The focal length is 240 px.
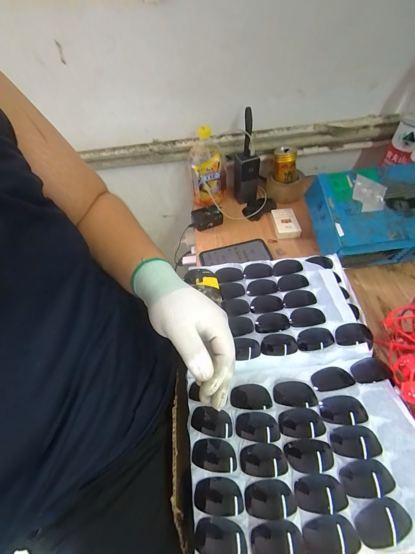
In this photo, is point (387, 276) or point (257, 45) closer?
point (257, 45)

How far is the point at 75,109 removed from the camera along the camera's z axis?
1.873 ft

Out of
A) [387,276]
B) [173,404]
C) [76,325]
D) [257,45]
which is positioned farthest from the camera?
[387,276]

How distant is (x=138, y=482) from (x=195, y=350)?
0.255 meters

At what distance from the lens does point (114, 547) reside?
0.311 metres

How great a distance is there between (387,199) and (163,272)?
20.26 inches

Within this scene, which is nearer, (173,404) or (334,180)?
(173,404)

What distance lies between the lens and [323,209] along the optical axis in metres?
0.516

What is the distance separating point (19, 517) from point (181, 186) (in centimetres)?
73.4

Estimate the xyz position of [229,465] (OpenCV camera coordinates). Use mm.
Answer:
(29, 245, 316)

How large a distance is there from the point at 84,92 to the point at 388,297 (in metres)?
0.796

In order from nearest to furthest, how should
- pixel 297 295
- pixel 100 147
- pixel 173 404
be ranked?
pixel 173 404, pixel 297 295, pixel 100 147

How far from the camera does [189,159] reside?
0.639 m

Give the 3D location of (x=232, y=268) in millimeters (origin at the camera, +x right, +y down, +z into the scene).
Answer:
(48, -17, 462)

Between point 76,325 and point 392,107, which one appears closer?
point 76,325

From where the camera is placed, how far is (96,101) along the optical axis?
1.832 feet

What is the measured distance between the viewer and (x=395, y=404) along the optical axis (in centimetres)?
31.4

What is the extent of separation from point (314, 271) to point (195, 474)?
0.361m

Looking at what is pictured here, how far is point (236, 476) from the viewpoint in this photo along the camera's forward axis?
0.950 ft

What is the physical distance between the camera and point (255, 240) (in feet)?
1.974

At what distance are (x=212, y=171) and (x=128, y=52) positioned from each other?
289 mm

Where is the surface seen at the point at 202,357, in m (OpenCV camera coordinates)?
(-0.005, 0.076, 0.229)

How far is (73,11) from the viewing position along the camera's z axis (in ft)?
1.485
